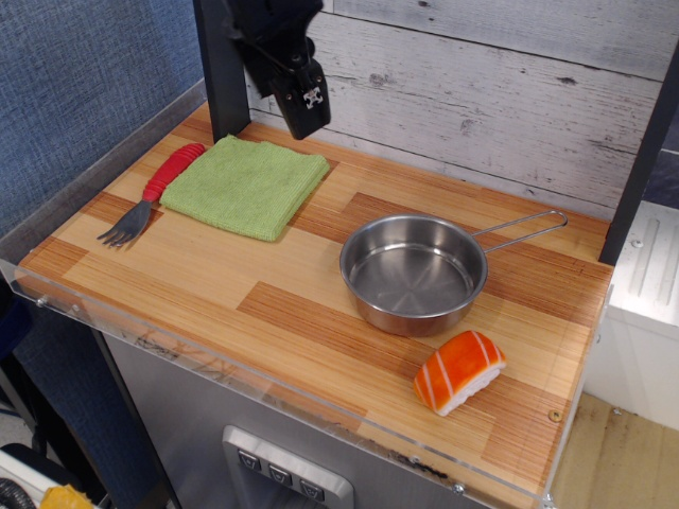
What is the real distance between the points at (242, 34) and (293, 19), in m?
0.032
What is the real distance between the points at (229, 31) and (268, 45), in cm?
6.0
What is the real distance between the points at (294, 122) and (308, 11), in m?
0.064
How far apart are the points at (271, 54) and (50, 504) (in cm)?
25.0
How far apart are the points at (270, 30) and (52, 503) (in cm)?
26.6
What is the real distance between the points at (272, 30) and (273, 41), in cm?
0.8
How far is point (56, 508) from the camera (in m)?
0.262
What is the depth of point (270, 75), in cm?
44.1
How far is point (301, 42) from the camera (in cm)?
36.2
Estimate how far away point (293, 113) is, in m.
0.385
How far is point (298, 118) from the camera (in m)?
0.401
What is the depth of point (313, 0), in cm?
37.1
